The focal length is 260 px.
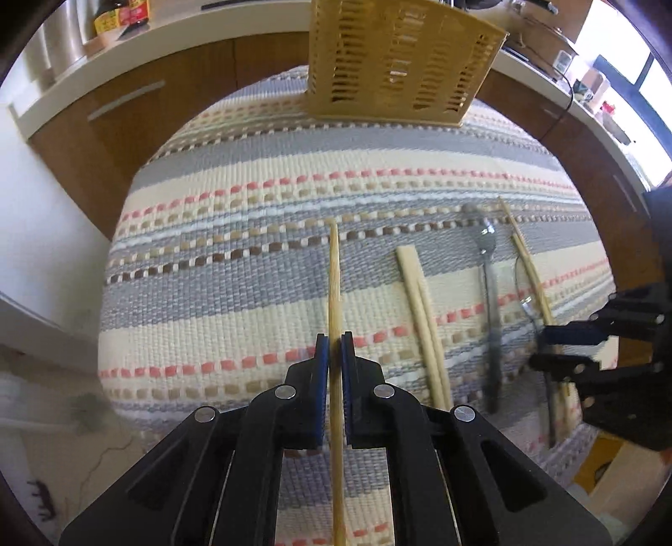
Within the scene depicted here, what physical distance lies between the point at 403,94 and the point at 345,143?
0.084 metres

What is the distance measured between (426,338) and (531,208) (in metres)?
0.206

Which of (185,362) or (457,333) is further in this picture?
(457,333)

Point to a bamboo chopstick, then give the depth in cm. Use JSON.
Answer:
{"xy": [334, 273], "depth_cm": 15.4}

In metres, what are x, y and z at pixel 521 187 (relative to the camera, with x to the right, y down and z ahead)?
(0.212, -0.105, 0.227)

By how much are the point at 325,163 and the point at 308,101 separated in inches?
3.67

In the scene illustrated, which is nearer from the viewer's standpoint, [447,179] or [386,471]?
[386,471]

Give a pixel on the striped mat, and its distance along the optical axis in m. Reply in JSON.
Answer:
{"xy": [252, 294], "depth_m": 0.150}

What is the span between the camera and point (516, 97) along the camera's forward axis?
38.5cm

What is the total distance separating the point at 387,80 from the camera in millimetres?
183

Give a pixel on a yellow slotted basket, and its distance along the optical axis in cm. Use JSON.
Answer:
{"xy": [399, 63], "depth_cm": 16.5}

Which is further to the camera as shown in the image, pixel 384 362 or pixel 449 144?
pixel 449 144

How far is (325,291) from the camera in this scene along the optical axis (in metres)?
0.156

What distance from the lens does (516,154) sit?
0.255 m

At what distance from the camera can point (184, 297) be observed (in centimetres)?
14.3

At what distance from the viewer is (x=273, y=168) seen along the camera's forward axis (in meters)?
0.189

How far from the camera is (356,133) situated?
0.710 ft

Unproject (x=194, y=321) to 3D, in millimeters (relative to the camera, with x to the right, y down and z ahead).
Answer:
(-86, 26, 139)

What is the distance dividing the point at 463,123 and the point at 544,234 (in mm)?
170

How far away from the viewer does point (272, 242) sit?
164mm
